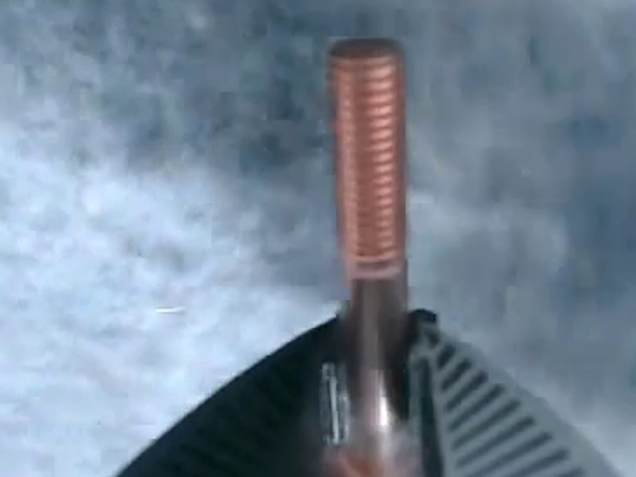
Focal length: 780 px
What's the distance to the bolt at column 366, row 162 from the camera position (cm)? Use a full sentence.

Measured from the camera, the bolt at column 366, row 162 is 10.5 cm away.

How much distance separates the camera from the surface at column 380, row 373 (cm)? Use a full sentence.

Along the camera's viewing axis, the surface at column 380, row 373 is 12.1 cm out.

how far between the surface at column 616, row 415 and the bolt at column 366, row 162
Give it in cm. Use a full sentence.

In the real scene, the surface at column 616, row 415 and the bolt at column 366, row 162 are separated by 8.1 cm, point to point.

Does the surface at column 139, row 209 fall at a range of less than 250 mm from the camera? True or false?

true

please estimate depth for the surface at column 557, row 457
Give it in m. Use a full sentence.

From the lens, the surface at column 557, row 457 is about 0.092 m away.

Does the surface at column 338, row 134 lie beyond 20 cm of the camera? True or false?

false

